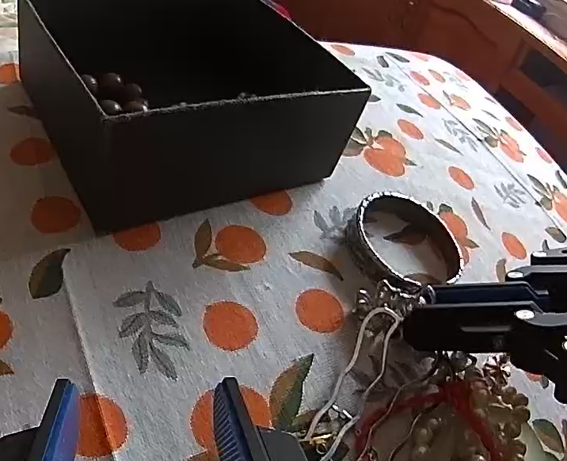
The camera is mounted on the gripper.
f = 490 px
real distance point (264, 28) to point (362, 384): 18.9 cm
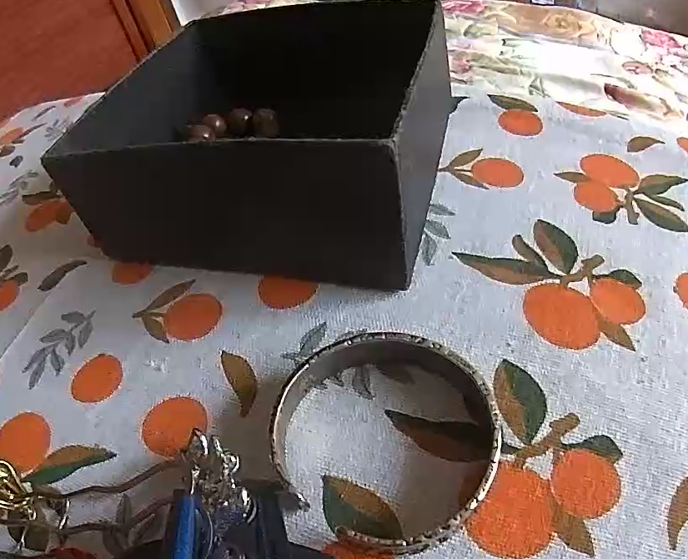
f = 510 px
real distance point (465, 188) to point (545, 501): 12.2 cm
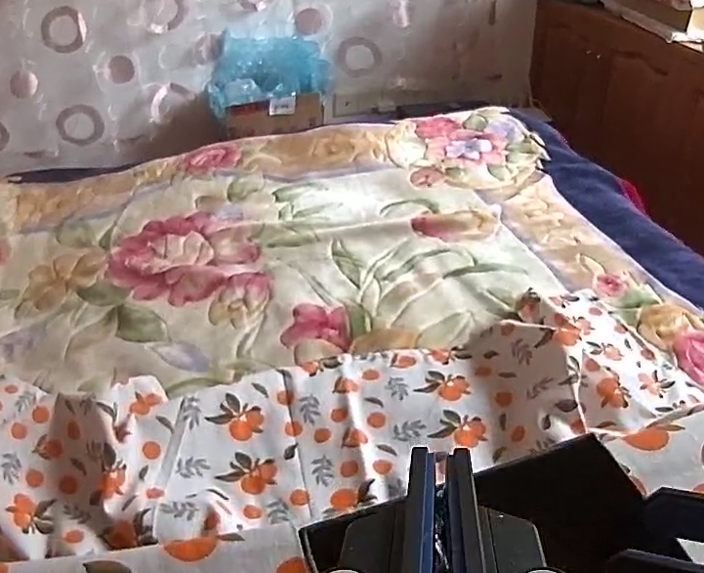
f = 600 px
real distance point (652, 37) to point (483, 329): 122.9 cm
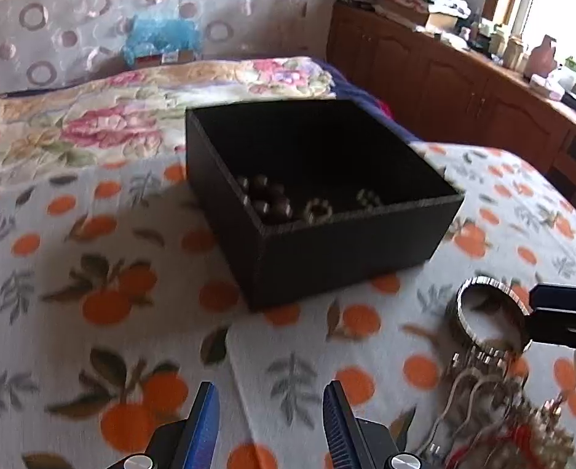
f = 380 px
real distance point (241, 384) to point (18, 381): 11.2 cm
